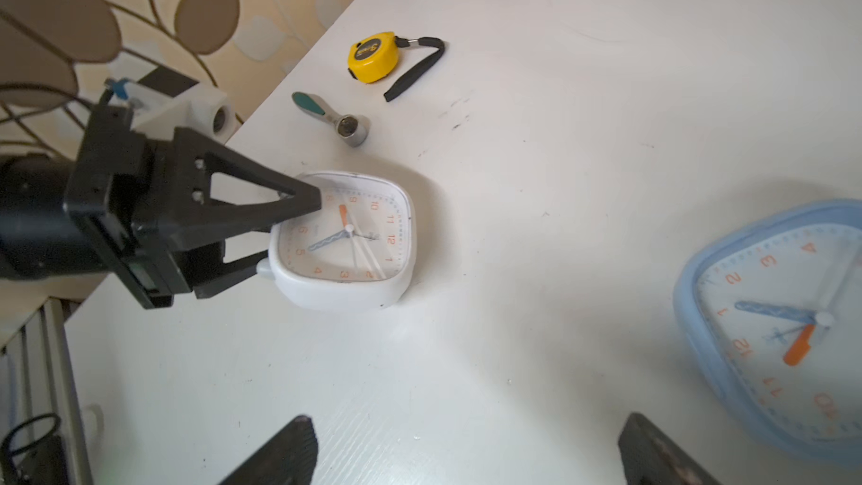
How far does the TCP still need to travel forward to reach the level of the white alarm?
12.9 cm
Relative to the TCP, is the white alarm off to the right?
no
